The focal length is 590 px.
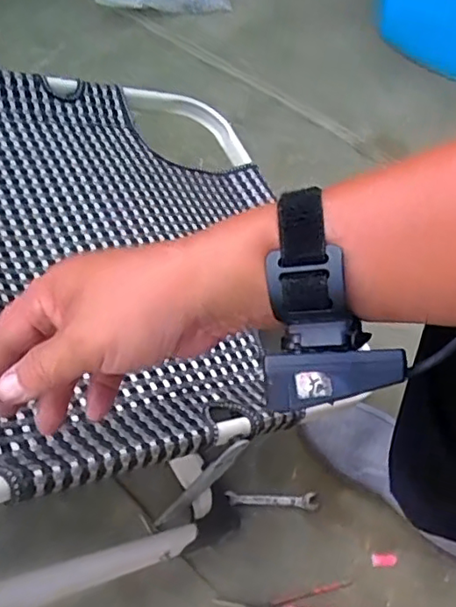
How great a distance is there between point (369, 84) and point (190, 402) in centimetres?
79.1

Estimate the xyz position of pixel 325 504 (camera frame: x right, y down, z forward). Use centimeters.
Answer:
(11.7, 24.2, 70.3)

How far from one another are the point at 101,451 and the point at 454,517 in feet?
1.159

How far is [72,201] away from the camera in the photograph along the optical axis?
2.178 feet

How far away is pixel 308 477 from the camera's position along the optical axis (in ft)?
2.337

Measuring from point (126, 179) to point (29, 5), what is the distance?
818 millimetres

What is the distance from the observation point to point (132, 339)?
0.281 meters

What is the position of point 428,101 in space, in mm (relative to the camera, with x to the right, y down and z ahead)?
(366, -369, 1102)

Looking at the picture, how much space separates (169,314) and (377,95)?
937 mm

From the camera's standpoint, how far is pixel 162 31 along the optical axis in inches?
47.71

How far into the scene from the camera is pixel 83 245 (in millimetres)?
640

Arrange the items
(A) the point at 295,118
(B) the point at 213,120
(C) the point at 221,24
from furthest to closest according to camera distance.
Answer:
(C) the point at 221,24 > (A) the point at 295,118 > (B) the point at 213,120

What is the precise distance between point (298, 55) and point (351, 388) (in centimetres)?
94.4

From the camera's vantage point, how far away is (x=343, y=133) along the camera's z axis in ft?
3.486

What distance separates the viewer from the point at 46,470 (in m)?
0.433

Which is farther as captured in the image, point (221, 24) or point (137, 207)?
point (221, 24)

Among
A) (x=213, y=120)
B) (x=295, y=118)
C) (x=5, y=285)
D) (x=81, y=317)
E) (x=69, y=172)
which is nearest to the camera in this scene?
(x=81, y=317)

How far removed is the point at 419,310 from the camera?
0.917 feet

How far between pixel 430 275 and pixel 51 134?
56.2 cm

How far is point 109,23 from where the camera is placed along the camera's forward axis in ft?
4.002

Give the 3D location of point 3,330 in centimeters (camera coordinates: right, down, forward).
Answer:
(-12.0, 1.5, 31.5)

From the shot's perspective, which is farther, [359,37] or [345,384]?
[359,37]

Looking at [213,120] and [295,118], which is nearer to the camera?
[213,120]
